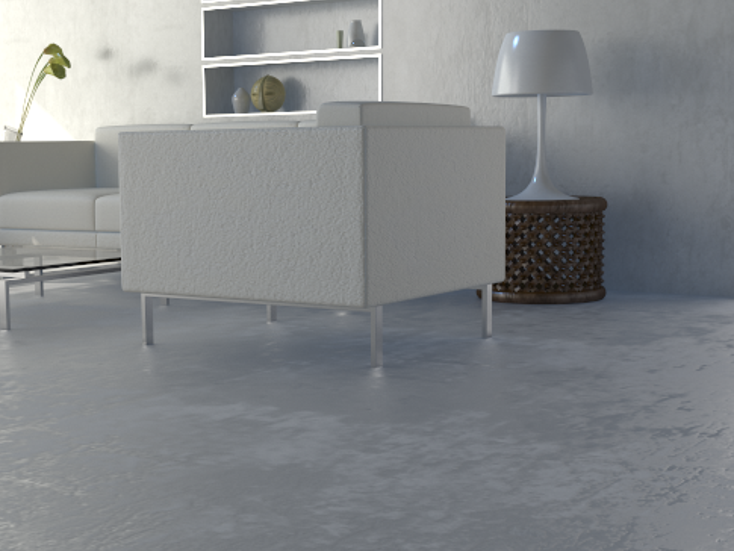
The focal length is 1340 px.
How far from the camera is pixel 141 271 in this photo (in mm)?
3624

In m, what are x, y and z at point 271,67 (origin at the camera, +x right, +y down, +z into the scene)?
(-0.43, -0.94, 6.06)

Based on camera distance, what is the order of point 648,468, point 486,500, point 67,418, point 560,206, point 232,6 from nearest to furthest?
1. point 486,500
2. point 648,468
3. point 67,418
4. point 560,206
5. point 232,6

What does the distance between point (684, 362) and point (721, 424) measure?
758 millimetres

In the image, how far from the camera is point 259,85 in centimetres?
592

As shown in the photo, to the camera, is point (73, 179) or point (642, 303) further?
point (73, 179)

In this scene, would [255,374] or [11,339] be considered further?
[11,339]

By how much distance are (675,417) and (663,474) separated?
493 mm

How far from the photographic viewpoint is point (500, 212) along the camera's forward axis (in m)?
3.83

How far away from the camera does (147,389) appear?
3.03 m

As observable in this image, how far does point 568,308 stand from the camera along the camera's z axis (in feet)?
14.9

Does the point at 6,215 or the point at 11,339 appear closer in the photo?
the point at 11,339

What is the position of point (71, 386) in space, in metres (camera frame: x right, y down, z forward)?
(-0.69, 0.26, 3.07)

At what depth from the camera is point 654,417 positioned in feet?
8.94

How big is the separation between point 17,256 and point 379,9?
187cm

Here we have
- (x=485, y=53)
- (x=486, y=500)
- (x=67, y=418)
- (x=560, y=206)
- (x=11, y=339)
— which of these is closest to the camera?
(x=486, y=500)

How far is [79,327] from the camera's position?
4.10 m

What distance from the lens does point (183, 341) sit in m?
3.80

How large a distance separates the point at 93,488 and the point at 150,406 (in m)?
0.69

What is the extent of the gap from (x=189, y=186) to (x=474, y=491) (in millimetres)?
1617

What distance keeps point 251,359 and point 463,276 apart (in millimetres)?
629

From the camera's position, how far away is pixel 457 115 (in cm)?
373

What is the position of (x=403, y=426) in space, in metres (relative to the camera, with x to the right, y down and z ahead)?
(0.07, 0.29, 2.63)
